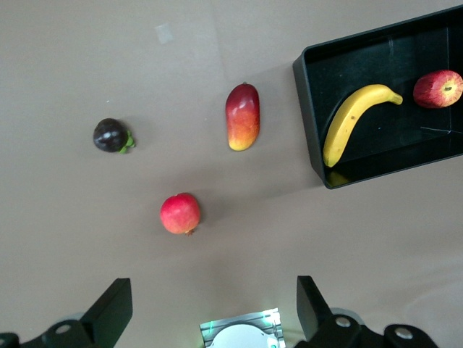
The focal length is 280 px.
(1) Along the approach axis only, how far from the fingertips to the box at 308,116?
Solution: 344 millimeters
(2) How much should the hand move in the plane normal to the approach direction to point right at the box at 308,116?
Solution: right by 142 millimeters; up by 140 millimeters
